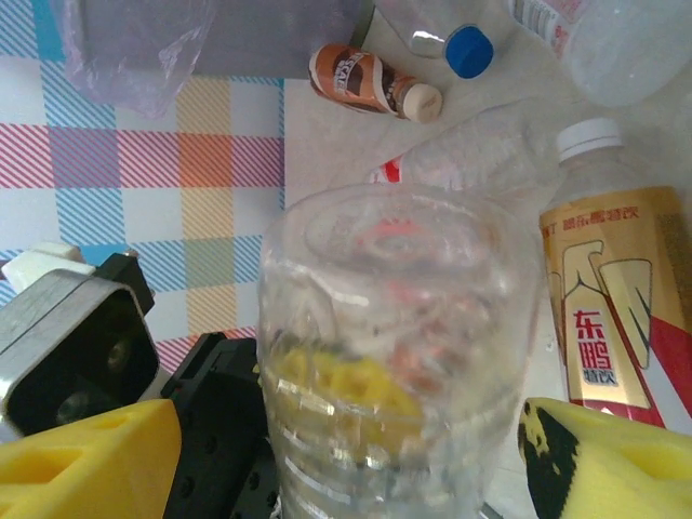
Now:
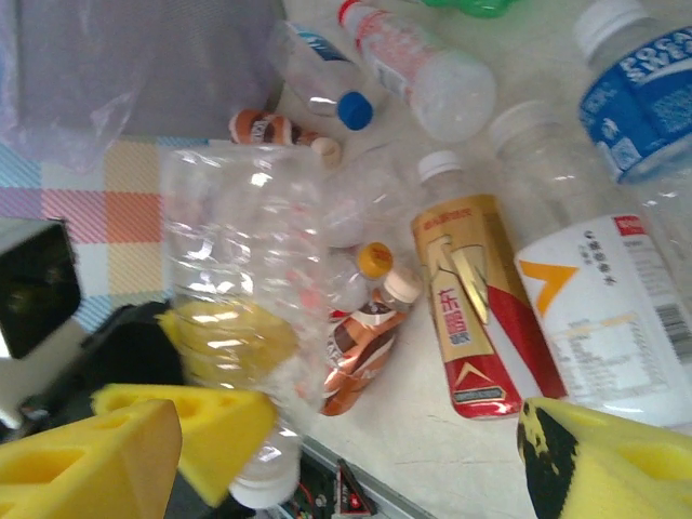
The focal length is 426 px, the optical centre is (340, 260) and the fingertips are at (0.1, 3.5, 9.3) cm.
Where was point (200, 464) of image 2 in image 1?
out of view
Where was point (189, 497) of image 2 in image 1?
out of view
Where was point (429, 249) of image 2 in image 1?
[568, 255]
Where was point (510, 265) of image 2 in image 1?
[688, 289]
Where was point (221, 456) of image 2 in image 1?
out of view
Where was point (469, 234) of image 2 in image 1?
[632, 243]
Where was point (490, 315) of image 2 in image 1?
[650, 356]
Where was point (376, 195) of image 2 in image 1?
[492, 167]
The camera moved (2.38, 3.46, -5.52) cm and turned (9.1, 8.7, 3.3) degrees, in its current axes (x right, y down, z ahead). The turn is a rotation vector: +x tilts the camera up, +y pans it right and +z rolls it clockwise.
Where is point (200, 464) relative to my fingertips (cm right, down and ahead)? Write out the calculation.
Match in image 1: out of view, so can't triangulate
Depth by eye ≈ 13.8 cm
Right of the camera = (x − centre x) × depth ÷ focal length = (200 − 340) × 13.8 ÷ 426 = -4.5 cm
Down from the camera = (y − centre y) × depth ÷ focal length = (464 − 260) × 13.8 ÷ 426 = 6.6 cm
From the fingertips = (right, down, depth) − fingertips = (-4.5, 6.6, 13.8) − (0.1, 3.5, 9.3) = (-4.6, 3.1, 4.5) cm
Would the fingertips close on that exact spot? no
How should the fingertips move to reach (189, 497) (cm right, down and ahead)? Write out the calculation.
Match in image 1: out of view, so can't triangulate
Depth by eye ≈ 14.2 cm
Right of the camera = (x − centre x) × depth ÷ focal length = (189 − 340) × 14.2 ÷ 426 = -5.0 cm
Down from the camera = (y − centre y) × depth ÷ focal length = (497 − 260) × 14.2 ÷ 426 = 7.9 cm
From the fingertips = (right, down, depth) − fingertips = (-5.0, 7.9, 14.2) − (0.1, 3.5, 9.3) = (-5.1, 4.4, 4.9) cm
Would the fingertips close on that exact spot? no
